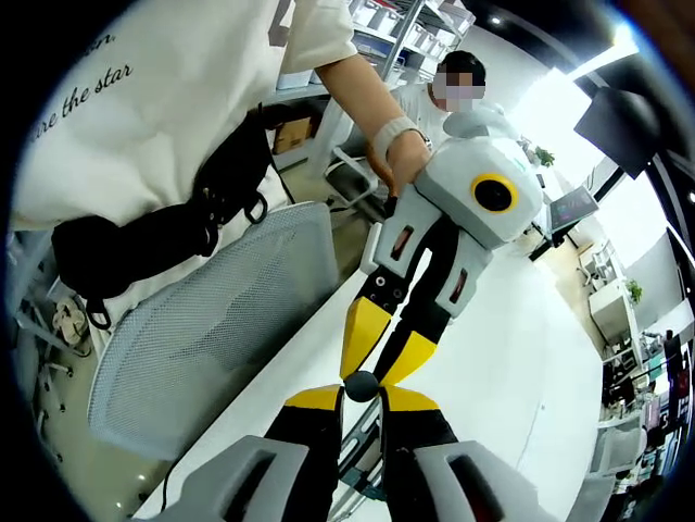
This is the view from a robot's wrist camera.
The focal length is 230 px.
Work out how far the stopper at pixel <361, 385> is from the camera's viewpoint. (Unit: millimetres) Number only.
114
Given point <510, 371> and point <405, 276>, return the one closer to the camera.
point <405, 276>
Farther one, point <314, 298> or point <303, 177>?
point <303, 177>
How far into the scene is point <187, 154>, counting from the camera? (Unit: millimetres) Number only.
124
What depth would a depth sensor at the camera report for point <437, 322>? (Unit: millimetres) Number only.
135
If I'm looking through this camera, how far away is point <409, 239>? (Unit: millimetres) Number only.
142
